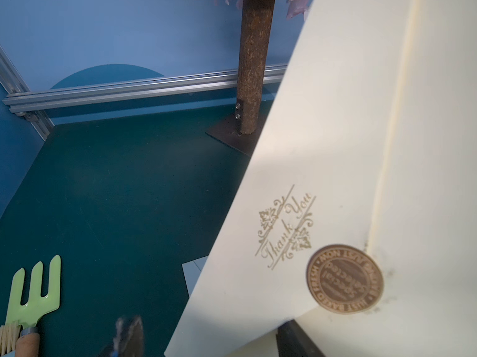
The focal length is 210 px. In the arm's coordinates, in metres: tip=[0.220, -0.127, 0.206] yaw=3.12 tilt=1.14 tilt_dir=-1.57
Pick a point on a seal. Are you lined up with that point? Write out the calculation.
Seal: at (344, 279)
Going straight down, the gripper lands at: (209, 318)
Offset right in the image ≈ 0.048 m
Offset up in the image ≈ 0.004 m
Image right, in the arm's axes = (cos(yaw), sin(yaw)) = (cos(3.12), sin(3.12)) = (-1.000, 0.022)
Image up, in the arm's axes = (-sin(yaw), cos(yaw)) = (-0.022, -1.000)
Move = offset right × image right + offset up × image up = 0.048 × (-1.000, 0.022) + 0.004 × (-0.022, -1.000) = (-0.048, -0.003) m
New position = tip + move = (0.220, -0.127) + (-0.048, -0.003) = (0.172, -0.130) m
Distance to move = √((-0.048)² + (-0.003)²) = 0.048 m
Lined up (within 0.02 m)? 0.048 ≥ 0.02, so no
